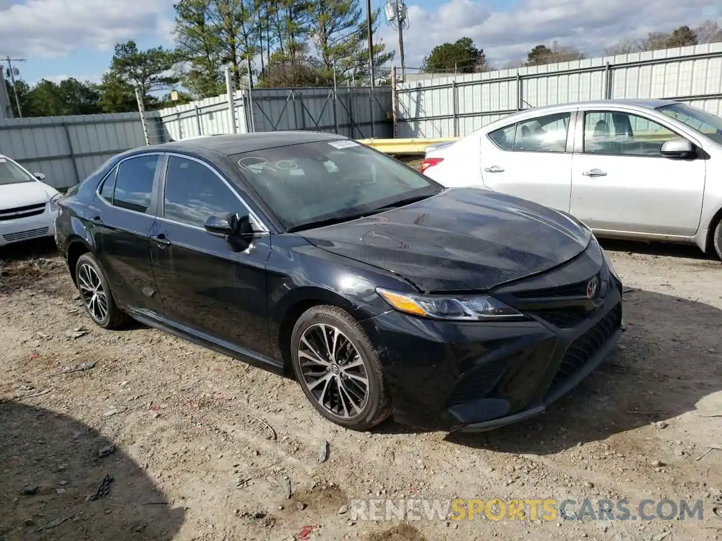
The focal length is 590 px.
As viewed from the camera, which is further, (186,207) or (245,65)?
(245,65)

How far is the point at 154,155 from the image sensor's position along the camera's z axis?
4.51 meters

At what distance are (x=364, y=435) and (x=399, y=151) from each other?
1592 centimetres

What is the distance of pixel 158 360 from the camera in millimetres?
4633

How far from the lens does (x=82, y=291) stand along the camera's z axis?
5.50 metres

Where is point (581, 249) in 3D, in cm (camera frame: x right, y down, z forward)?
(126, -12, 338)

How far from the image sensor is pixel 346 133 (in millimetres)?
25281

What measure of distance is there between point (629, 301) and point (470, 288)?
2651 mm

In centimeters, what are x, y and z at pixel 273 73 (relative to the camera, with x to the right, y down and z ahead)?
(-541, -1216, 3653)

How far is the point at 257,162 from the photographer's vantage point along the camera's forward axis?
13.1 feet

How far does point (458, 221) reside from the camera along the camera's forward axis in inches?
141

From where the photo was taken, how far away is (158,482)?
3102 millimetres

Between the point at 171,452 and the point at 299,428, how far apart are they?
728 millimetres

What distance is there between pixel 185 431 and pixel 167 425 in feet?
0.55

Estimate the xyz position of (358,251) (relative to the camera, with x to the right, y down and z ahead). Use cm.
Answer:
(-1, -10, 318)

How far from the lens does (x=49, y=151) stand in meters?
18.2

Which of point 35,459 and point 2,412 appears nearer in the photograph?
point 35,459

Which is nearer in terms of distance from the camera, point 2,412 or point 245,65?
point 2,412

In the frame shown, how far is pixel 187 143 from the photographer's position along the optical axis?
4414 mm

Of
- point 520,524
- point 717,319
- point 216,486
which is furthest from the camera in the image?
point 717,319

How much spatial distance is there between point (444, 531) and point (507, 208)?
214 cm

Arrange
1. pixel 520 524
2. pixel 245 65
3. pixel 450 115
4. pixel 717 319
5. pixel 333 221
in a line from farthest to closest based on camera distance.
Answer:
pixel 245 65 > pixel 450 115 > pixel 717 319 > pixel 333 221 > pixel 520 524

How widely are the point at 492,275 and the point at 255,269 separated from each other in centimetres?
139
